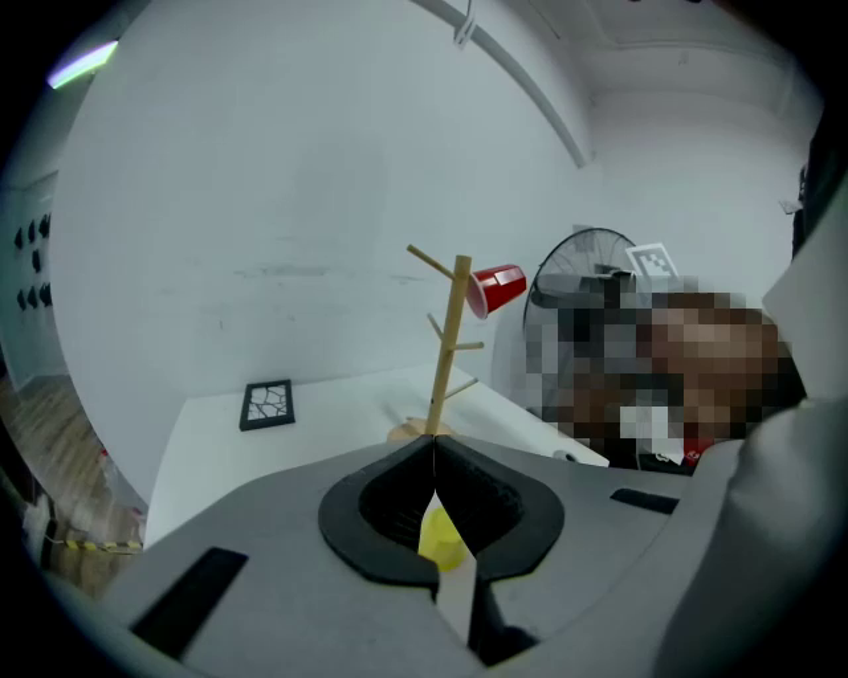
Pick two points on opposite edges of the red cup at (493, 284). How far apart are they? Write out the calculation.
Real size: about 5.4 cm
Endpoints: (484, 271), (506, 304)
Size in the image = sqrt((506 - 484)^2 + (304 - 271)^2) = 40 px
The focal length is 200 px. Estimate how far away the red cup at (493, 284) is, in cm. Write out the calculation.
Distance = focal length * real size / size in the image = 200 * 5.4 / 40 = 27.0 cm
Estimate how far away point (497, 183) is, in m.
0.630
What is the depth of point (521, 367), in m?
1.233
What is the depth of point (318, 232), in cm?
39.0
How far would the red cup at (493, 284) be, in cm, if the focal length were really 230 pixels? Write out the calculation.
Distance = focal length * real size / size in the image = 230 * 5.4 / 40 = 31.1 cm
